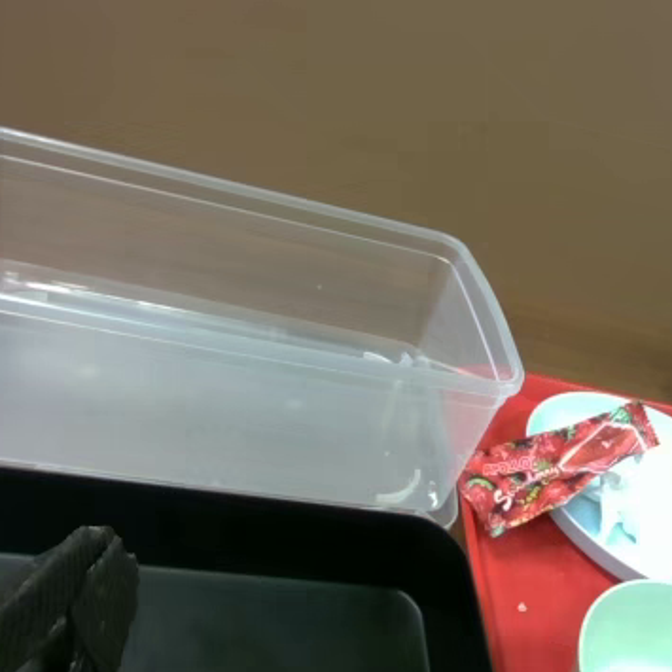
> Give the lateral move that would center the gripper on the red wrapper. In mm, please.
Estimate: 56 mm to the right.
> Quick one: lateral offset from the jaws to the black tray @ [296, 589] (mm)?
About 59 mm to the left, I think.
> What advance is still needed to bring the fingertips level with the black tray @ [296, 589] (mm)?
128 mm from the fingertips.
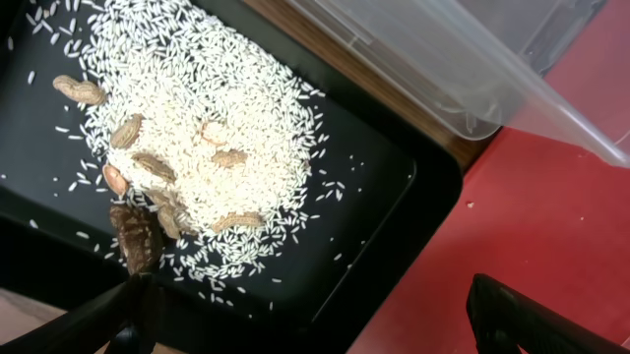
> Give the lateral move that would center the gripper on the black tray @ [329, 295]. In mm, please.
Estimate: 11 mm to the right.
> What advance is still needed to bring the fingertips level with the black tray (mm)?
108 mm from the fingertips.
